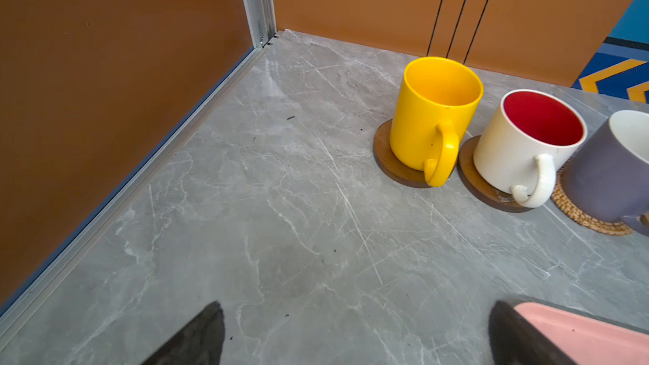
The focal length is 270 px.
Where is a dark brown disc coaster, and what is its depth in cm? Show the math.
Position in the image: (395, 169)
Endpoints: (377, 130), (411, 187)
Size in the image = √((411 − 377)² + (187 − 130)²) = 66 px
Physical size ≈ 8.7 cm
Distance from the camera = focal length × physical size / size in the image = 270 × 8.7 / 66 = 35.6 cm
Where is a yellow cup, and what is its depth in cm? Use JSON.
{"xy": [441, 90], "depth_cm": 31.9}
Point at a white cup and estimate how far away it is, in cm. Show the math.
Position in the image: (515, 137)
Endpoints: (500, 190), (556, 98)
Size in the image = √((556 − 500)² + (190 − 98)²) = 108 px
Physical size ≈ 11.3 cm
Distance from the camera = focal length × physical size / size in the image = 270 × 11.3 / 108 = 28.2 cm
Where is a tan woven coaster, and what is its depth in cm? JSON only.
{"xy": [612, 229], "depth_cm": 31.0}
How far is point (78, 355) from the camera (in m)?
0.210
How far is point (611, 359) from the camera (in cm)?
23.0
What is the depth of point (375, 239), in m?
0.285
